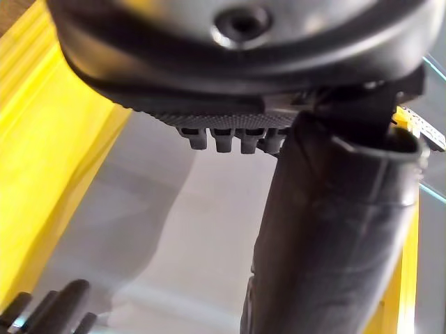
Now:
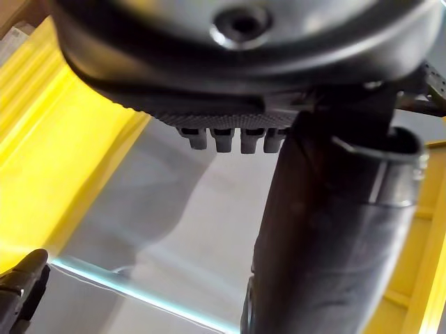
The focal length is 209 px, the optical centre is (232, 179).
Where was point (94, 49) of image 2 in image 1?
on the gripper
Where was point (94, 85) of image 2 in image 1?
on the gripper
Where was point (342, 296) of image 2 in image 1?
on the gripper
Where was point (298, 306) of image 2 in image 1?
on the gripper
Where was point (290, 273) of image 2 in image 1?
on the gripper
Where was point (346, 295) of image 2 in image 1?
on the gripper
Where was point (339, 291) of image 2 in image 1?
on the gripper
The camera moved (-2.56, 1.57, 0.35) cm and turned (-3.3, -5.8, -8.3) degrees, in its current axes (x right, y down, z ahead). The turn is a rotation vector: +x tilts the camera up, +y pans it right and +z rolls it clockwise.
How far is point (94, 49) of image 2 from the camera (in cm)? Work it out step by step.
Match in image 1: it moves with the camera, so can't triangulate
Depth by eye ~ 4.6 cm
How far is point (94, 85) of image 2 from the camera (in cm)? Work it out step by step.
Match in image 1: it moves with the camera, so can't triangulate
Depth by eye ~ 5.4 cm
